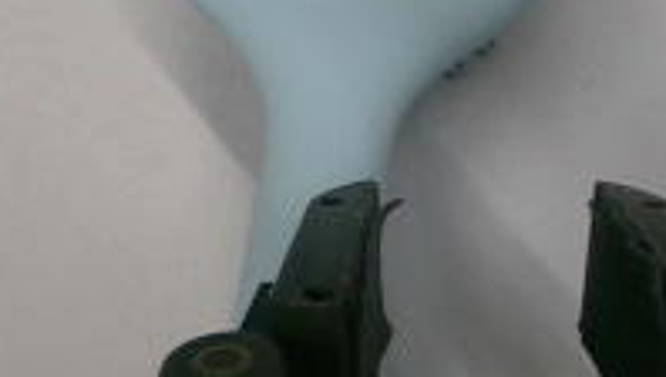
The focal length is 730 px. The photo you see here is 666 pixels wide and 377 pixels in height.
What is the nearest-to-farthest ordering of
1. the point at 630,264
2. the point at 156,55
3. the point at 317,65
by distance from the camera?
the point at 630,264
the point at 317,65
the point at 156,55

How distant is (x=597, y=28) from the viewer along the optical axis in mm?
137

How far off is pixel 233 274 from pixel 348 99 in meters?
0.051

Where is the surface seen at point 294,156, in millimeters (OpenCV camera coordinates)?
(-5, -5, 108)

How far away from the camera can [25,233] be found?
0.151 m

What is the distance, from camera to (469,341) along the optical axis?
130mm

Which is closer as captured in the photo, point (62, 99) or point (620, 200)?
point (620, 200)

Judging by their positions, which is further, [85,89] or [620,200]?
[85,89]

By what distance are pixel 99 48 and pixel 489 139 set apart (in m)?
0.081

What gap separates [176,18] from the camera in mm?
154

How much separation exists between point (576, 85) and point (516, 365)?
5.4 cm

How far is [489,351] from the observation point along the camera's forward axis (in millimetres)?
129

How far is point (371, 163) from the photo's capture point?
0.352ft

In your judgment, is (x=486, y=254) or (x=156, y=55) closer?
(x=486, y=254)

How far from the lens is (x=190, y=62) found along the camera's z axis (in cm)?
15.2

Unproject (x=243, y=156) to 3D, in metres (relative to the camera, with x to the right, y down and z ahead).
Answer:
(-0.017, -0.006, 0.146)

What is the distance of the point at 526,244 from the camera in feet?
0.433

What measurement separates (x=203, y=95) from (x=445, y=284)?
6.1 centimetres

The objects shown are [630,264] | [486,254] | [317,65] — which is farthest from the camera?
[486,254]

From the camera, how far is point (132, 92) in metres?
0.153

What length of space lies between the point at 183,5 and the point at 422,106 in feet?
0.175

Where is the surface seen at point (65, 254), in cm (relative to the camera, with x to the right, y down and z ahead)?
(-5.1, 1.3, 14.9)
